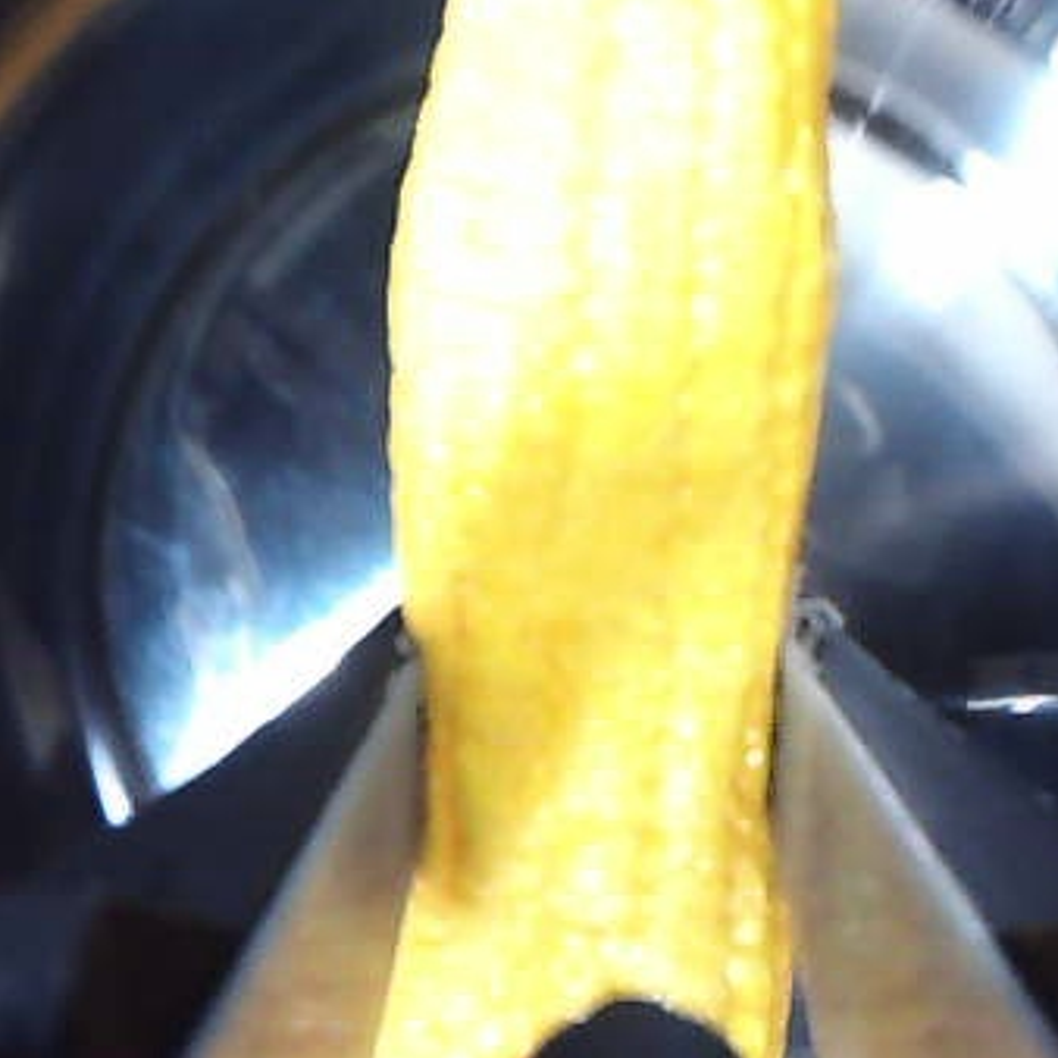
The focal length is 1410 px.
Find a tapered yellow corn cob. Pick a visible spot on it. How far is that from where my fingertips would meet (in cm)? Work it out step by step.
Where the fingertips would meet: at (628, 704), depth ≈ 12.3 cm
Tapered yellow corn cob: at (608, 405), depth ≈ 10.8 cm
Ahead = object depth - fingertip depth = 10.8 - 12.3 = -1.5 cm
Right of the fingertips ≈ -0.2 cm
Down from the fingertips ≈ -2.7 cm
Straight-line distance = sqrt(ahead^2 + right^2 + down^2) = sqrt((-1.5)^2 + (-0.2)^2 + (-2.7)^2) = 3.1 cm
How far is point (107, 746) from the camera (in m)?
0.191
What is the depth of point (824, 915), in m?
0.118
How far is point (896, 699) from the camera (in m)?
0.112
